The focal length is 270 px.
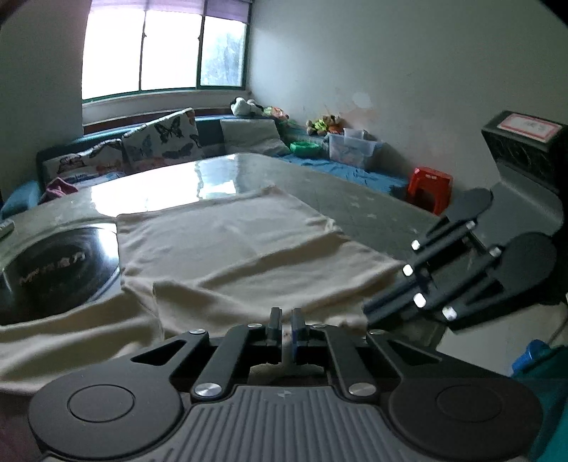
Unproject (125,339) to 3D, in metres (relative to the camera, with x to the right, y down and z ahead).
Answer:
(-0.127, 0.071, 0.171)

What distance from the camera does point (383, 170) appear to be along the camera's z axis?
2.106 metres

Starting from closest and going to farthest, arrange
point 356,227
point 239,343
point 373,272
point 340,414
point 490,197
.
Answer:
1. point 340,414
2. point 239,343
3. point 490,197
4. point 373,272
5. point 356,227

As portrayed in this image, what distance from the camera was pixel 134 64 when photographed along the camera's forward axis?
6.255 feet

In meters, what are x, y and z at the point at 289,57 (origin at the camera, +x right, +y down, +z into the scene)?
(0.040, -2.131, 2.375)

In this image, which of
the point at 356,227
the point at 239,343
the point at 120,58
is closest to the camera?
the point at 239,343

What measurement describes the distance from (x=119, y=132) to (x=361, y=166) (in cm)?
194.5

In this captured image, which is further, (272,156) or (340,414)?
(272,156)

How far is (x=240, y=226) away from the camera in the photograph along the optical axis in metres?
0.347

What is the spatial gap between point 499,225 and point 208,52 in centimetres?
343.6

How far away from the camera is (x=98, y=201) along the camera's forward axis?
1.412ft

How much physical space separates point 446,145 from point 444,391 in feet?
7.347

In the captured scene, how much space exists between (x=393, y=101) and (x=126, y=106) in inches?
99.27

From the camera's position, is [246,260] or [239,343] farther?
[246,260]

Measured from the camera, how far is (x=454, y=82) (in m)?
1.438

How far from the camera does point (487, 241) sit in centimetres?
14.3

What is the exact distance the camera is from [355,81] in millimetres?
2030

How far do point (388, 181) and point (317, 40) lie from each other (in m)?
1.695

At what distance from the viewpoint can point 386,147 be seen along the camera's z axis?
2095 mm

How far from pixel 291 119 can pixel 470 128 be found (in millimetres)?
1871

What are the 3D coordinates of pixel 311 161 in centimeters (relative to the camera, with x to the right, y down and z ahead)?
(20.8, -72.9, 211.8)

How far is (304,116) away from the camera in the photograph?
2.563m

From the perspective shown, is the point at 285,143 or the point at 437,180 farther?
the point at 285,143
